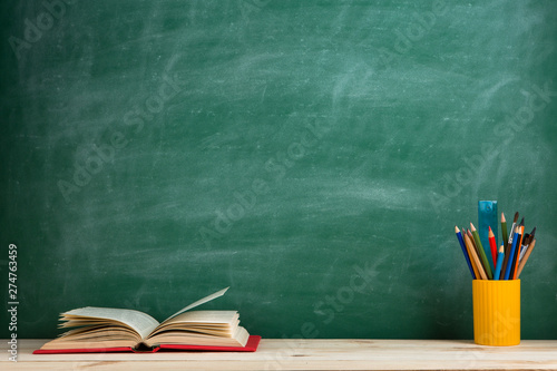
**Question:** What's the distance to pixel (101, 172) from the camera position? Roughly is fine. Reply in plain English.
**Answer:** That's 132cm.

**Question:** Depth of the yellow pencil cup from the viewer? Roughly is fine. Reply in plain English.
**Answer:** About 118cm from the camera.

**Question:** Please verify whether the lens is less than 300cm from the red book cover.
**Answer:** yes

**Question:** What's the straight distance from the red book cover at (165, 347) over to the yellow pencil cup at (496, 312)? Roughly is fine. Reply in plain English.
**Answer:** My estimate is 48cm.

**Question:** Distance between the green pencil at (481, 252) and the open book at (152, 331) please
Roughly is fine. Reply in plain English.
**Answer:** I get 50cm.

**Question:** Estimate depth: the open book. Roughly is fine. Reply in plain English.
**Answer:** Maybe 119cm.

